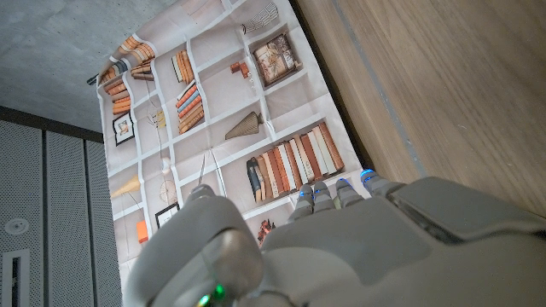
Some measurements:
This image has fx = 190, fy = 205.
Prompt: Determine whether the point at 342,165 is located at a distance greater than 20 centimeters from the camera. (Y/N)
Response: Y

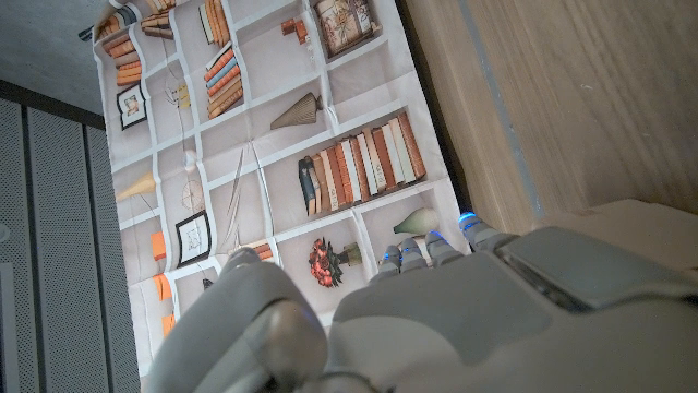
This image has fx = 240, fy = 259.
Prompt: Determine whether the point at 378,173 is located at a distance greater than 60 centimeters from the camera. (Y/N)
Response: N

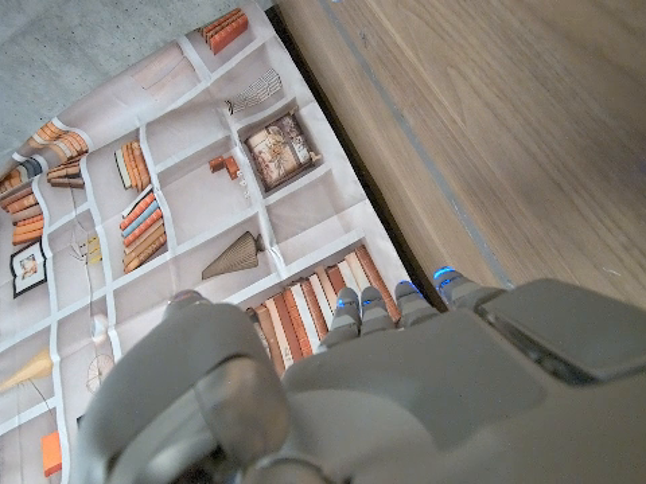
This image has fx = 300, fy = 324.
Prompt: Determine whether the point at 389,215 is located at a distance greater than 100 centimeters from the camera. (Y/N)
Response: N

